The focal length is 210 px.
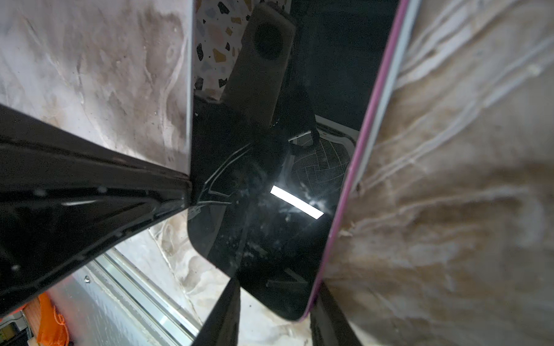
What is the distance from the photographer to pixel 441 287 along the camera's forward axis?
0.071 m

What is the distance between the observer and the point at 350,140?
0.070m

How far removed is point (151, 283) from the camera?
18.9 cm

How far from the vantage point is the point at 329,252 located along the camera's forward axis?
87 mm

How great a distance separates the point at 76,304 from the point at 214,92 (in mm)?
487

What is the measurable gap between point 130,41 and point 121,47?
11 mm

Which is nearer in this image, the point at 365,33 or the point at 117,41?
the point at 365,33

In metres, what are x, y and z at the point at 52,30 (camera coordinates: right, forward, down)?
(-0.170, 0.153, -0.101)

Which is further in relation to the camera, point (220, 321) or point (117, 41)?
point (117, 41)

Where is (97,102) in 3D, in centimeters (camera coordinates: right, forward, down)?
(-13.1, 14.9, -4.8)

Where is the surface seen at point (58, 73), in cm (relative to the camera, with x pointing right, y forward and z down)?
(-17.9, 16.6, -7.7)

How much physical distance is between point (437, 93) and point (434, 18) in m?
0.018

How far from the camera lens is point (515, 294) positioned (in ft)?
0.203

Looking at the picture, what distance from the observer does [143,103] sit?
12.3cm

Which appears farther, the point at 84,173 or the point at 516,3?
the point at 84,173

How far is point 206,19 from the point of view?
8.6 cm

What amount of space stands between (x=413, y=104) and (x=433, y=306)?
0.066 m

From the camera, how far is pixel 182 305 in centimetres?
16.9

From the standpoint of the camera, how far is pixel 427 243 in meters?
0.069

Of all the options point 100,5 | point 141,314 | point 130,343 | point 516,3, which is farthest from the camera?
point 130,343

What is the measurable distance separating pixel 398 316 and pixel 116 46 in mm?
192

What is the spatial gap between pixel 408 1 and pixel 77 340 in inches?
28.75

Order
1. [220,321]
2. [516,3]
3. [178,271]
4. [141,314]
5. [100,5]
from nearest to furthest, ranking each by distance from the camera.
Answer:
[516,3], [220,321], [100,5], [178,271], [141,314]
